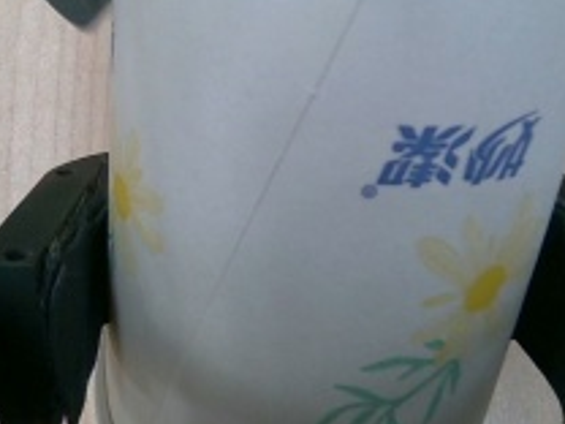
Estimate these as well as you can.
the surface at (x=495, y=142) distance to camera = 4.5 cm
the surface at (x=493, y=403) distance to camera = 16.2 cm
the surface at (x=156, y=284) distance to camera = 5.4 cm
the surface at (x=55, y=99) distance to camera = 15.2 cm
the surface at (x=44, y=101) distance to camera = 15.2 cm
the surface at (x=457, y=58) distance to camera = 4.1 cm
